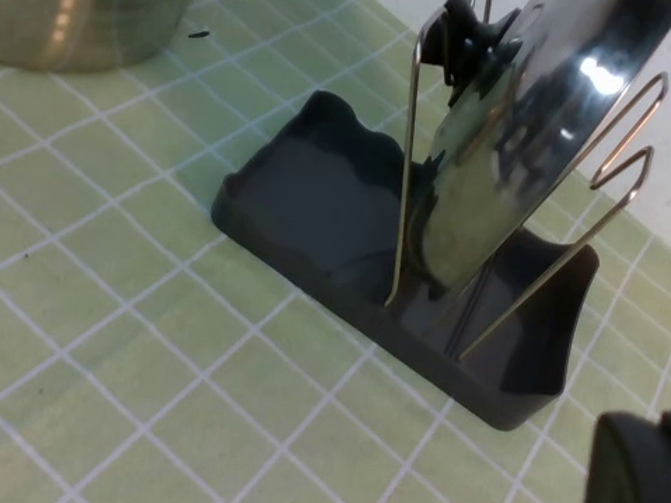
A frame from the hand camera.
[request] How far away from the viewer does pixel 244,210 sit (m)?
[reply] Pixel 244,210 lies at roughly 0.439 meters from the camera.
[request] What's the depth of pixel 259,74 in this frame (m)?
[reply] In camera coordinates, pixel 259,74 has a depth of 0.543 meters.
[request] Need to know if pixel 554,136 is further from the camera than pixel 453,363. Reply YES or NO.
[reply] NO
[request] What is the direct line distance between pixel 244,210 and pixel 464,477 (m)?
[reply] The real-world distance between pixel 244,210 and pixel 464,477 is approximately 0.172 meters.
